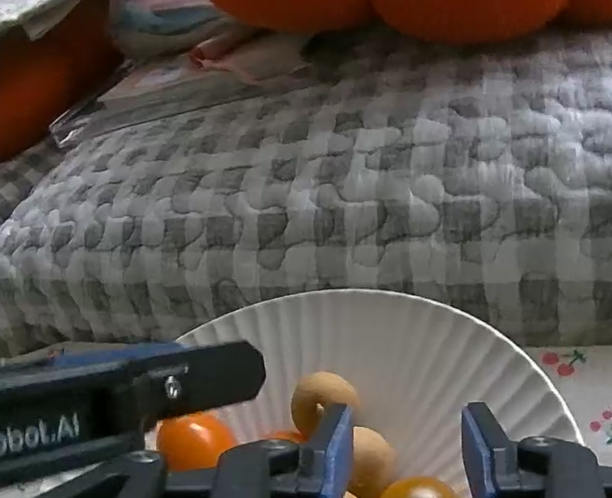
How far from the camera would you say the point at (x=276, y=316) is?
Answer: Roughly 25.5 cm
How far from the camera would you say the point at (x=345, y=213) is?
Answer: Roughly 27.3 cm
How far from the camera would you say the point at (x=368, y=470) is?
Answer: Roughly 18.9 cm
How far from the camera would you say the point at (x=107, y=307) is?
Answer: Roughly 34.1 cm
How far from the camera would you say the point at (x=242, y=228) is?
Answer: Roughly 29.8 cm
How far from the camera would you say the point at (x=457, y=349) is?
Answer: Roughly 20.6 cm
